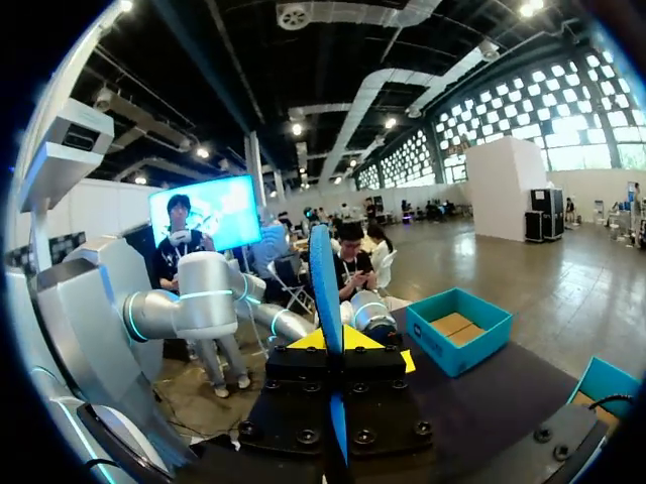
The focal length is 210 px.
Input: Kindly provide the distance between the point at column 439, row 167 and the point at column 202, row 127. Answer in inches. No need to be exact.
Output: 327 inches
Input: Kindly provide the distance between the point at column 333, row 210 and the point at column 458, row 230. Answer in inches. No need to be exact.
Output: 176 inches
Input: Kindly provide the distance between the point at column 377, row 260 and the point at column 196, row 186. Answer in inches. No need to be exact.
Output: 79 inches
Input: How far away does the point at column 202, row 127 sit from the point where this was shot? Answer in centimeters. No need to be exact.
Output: 471 centimeters
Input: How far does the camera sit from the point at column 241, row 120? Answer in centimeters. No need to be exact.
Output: 511 centimeters
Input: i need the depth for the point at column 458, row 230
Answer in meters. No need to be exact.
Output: 6.08 meters
